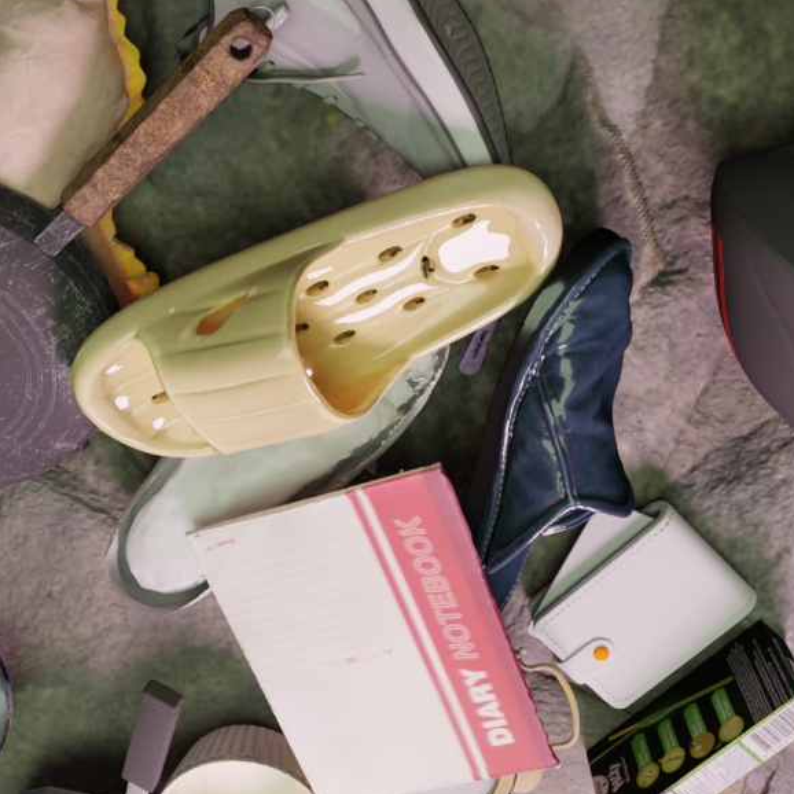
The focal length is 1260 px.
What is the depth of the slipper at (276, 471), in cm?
73.1
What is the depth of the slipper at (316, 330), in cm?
62.6
